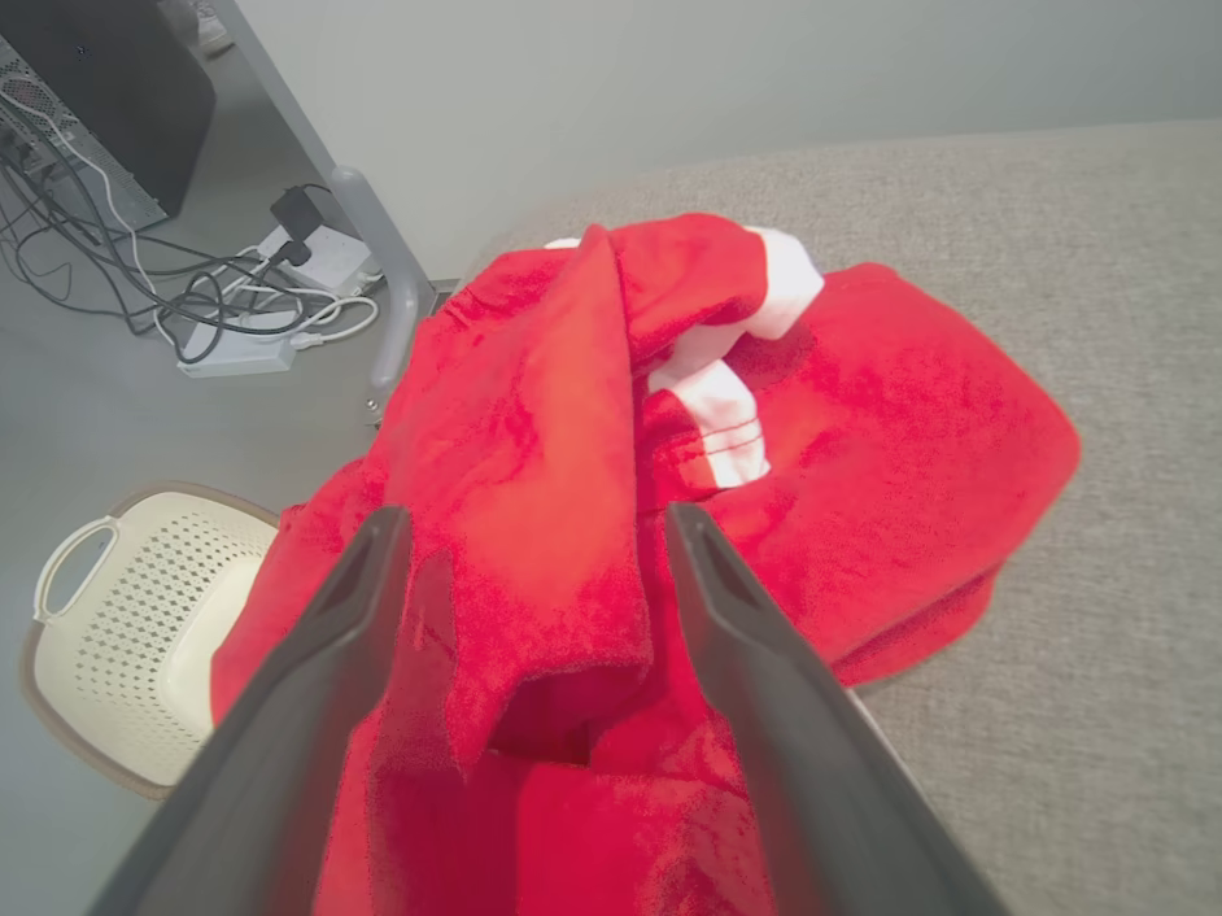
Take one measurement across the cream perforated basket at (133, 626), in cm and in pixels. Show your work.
Actual size ≈ 26.5 cm
Endpoints: (89, 764), (180, 483)
Size in pixels = √((180 − 89)² + (764 − 483)²) = 295 px
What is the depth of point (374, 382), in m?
0.755
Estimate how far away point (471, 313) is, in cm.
27.3
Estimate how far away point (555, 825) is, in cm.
11.3
